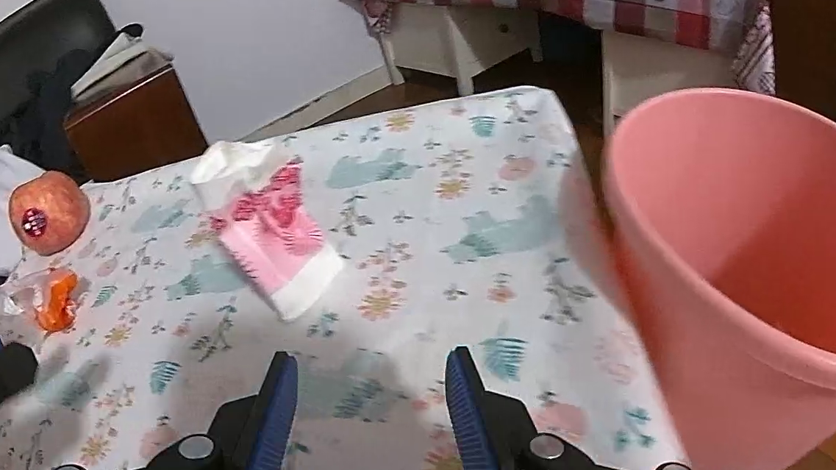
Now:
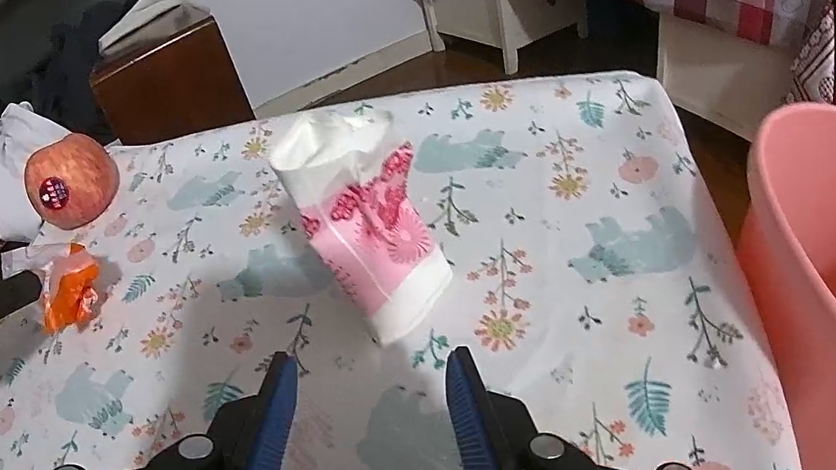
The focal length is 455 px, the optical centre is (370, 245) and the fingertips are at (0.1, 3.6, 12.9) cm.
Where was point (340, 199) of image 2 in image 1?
[239, 204]
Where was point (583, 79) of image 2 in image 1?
[481, 97]
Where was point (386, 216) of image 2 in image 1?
[280, 217]
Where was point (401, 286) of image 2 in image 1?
[299, 274]
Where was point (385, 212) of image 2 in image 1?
[279, 214]
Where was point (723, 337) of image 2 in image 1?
[575, 297]
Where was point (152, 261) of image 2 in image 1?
[116, 274]
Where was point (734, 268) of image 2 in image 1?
[596, 240]
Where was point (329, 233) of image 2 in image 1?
[233, 230]
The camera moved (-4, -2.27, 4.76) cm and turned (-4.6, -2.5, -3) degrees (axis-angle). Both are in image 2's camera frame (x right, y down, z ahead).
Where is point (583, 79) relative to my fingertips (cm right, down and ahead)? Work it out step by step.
Match in image 1: (481, 97)
Lens distortion: too large to triangulate
Depth ≈ 26.9 cm
Right of the camera ≈ 14.4 cm
Down from the camera ≈ -11.3 cm
Offset = (right, down, depth) - fingertips = (14.4, -11.3, 26.9) - (0.1, 3.6, 12.9) = (14.3, -14.9, 14.0) cm
Between the fingers? no
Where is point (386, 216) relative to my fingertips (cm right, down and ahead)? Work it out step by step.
Match in image 1: (280, 217)
Lens distortion: small
Without the rotation = (280, 217) rotated by (4.6, 2.5, 3) degrees = (302, 176)
Disparity in x = 302 - 386 = -84 px
Pixels from centre = 302 - 370 = -68 px
Depth = (focal length · move right - pixels from centre · move ahead) / disparity = (455 · (-4) - (-68) · 4.76) / (-84) = (-1820 - (-323.68)) / (-84) = -1496.32 / (-84) = 17.8 cm
Right of the camera = (x - centre x) · depth / focal length = (386 - 370) · 17.8 / 455 = 0.6 cm
Down from the camera = (y - centre y) · depth / focal length = (216 - 245) · 17.8 / 455 = -1.1 cm
Offset = (right, down, depth) - fingertips = (0.6, -1.1, 17.8) - (0.1, 3.6, 12.9) = (0.5, -4.7, 4.9) cm
Between the fingers? no
